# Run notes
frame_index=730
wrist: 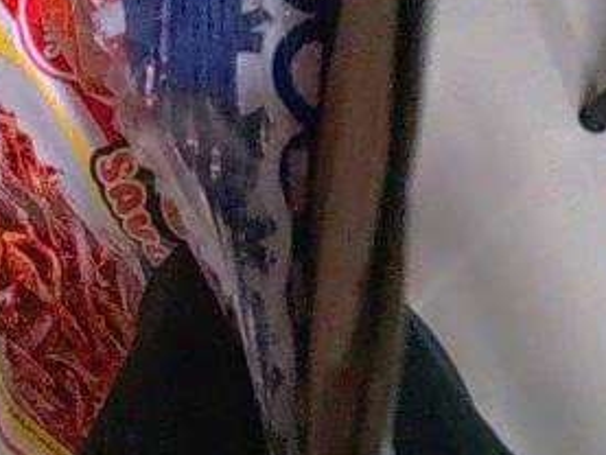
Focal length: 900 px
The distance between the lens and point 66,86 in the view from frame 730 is 12.5 centimetres.
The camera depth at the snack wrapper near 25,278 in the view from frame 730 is 13.4 centimetres.
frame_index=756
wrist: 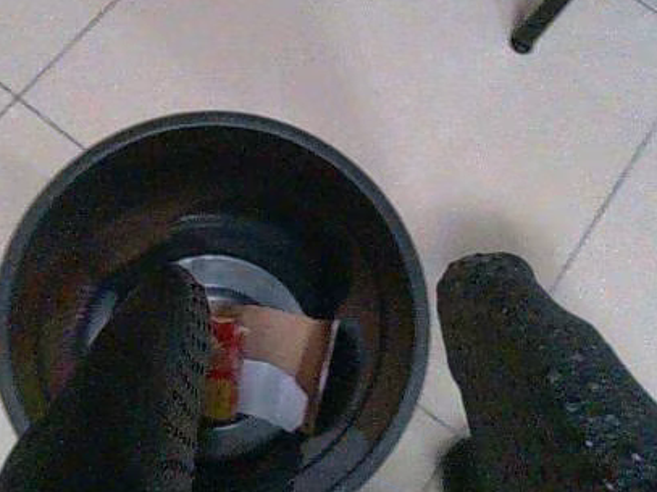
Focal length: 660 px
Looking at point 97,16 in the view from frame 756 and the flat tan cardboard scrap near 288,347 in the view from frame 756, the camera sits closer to the flat tan cardboard scrap near 288,347 in the view from frame 756.
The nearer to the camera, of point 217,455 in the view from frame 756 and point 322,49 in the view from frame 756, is point 217,455 in the view from frame 756.
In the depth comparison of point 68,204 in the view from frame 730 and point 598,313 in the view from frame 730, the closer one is point 68,204 in the view from frame 730.
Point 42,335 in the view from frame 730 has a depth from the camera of 13.5 centimetres.
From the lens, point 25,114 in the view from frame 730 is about 12.9 centimetres away.
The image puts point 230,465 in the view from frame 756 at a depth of 50.5 centimetres.
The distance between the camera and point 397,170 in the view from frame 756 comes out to 68.3 centimetres.
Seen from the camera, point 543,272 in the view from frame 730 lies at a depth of 76.6 centimetres.
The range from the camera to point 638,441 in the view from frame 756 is 6.3 centimetres.
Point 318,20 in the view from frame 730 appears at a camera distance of 6.5 centimetres.
